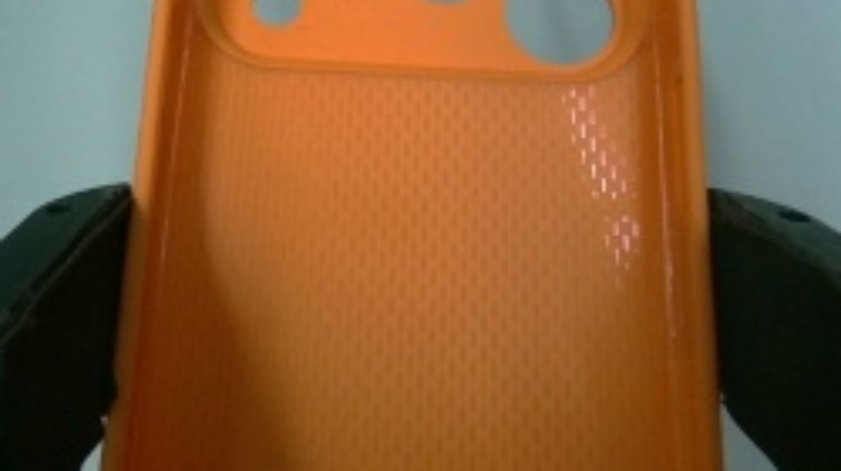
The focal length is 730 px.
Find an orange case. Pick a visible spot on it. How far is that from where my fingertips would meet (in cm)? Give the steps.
Where the fingertips would meet: pixel (396, 227), depth ~ 11.2 cm
Orange case: pixel (415, 368), depth ~ 8.5 cm
Forward = object depth - fingertip depth = 8.5 - 11.2 = -2.7 cm
Right of the fingertips ~ 0.0 cm
Down from the fingertips ~ 1.4 cm
Straight-line distance = sqrt(forward**2 + right**2 + down**2) = sqrt((-2.7)**2 + 0.0**2 + 1.4**2) = 3.0 cm
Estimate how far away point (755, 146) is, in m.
0.17
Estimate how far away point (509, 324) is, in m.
0.09
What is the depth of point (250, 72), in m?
0.10
